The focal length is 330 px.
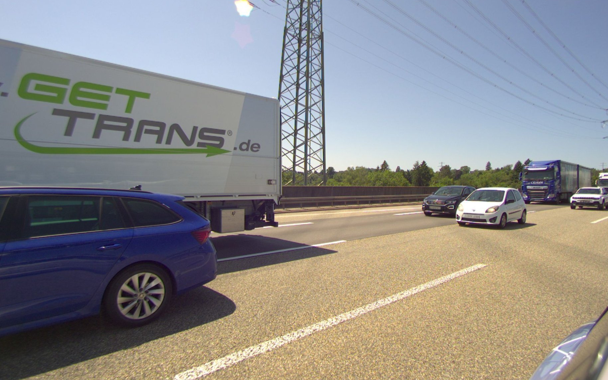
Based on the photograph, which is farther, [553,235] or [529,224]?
[529,224]

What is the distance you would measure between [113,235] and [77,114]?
348cm

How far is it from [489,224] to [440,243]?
217 inches

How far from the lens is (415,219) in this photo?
1480 cm

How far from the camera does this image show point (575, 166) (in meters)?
33.6

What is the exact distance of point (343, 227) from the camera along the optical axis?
1194cm

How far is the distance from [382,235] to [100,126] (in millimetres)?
7809

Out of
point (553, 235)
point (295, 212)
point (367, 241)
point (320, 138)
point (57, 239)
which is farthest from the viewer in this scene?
point (320, 138)

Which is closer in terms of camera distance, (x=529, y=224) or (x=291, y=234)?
(x=291, y=234)

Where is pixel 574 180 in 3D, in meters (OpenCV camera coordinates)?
(27.07, -0.93, 33.37)

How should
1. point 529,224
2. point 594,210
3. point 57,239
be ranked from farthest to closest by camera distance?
1. point 594,210
2. point 529,224
3. point 57,239

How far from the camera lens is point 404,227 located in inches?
472

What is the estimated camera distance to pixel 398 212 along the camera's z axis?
59.7 feet

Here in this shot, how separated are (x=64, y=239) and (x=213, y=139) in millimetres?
4537

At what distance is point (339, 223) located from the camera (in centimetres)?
1338

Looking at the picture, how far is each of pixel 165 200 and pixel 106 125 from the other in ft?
9.97

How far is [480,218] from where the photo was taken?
1229 centimetres

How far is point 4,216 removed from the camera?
294 cm

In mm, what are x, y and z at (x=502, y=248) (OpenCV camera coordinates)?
(4823, 1365, 8108)

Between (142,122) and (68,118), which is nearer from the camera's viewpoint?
(68,118)

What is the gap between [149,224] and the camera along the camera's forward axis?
3.68 meters

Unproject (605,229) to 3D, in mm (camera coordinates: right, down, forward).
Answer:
(10583, 1325, 11781)

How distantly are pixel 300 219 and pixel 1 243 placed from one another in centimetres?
1217
